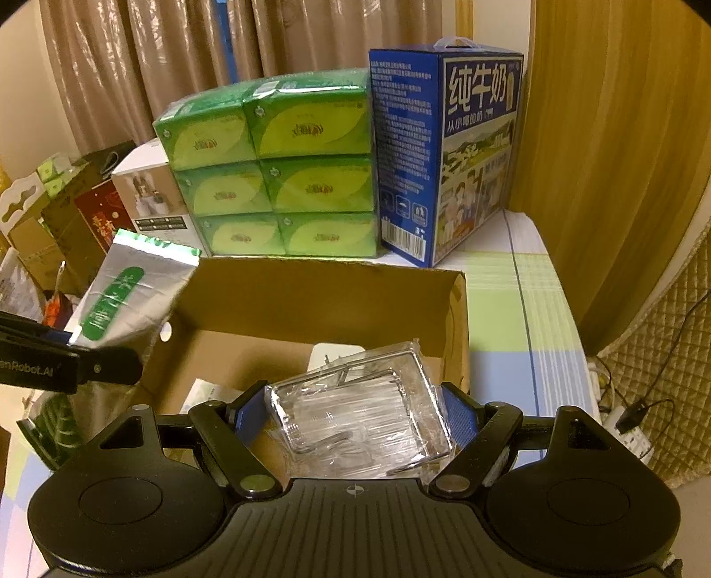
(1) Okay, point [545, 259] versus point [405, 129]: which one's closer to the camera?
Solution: point [405, 129]
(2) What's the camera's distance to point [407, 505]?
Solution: ~2.0 in
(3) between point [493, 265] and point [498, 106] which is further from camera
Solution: point [493, 265]
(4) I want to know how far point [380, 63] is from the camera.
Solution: ~11.5 in
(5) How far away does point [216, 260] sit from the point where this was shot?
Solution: ~12.3 in
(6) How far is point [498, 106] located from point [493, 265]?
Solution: ~9.2 in
